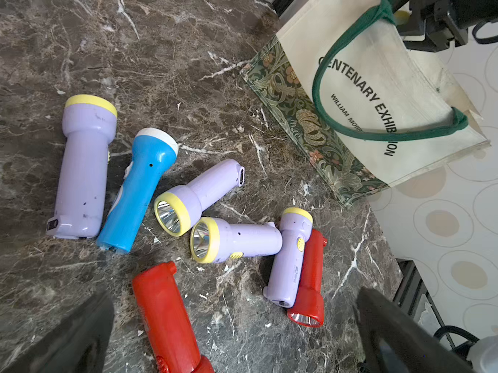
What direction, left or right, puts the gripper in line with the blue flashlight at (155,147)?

left

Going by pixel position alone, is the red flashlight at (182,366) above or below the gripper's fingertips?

below

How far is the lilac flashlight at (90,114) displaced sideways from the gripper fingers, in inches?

left: 5.2

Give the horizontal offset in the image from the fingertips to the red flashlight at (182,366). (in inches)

left: 1.7

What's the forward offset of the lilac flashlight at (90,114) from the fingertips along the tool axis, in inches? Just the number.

6.2

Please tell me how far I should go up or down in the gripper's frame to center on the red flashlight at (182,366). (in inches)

down: 5.7

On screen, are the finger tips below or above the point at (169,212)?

below

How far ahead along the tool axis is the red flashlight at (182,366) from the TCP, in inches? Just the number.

1.9

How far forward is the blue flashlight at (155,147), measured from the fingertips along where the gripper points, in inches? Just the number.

6.6

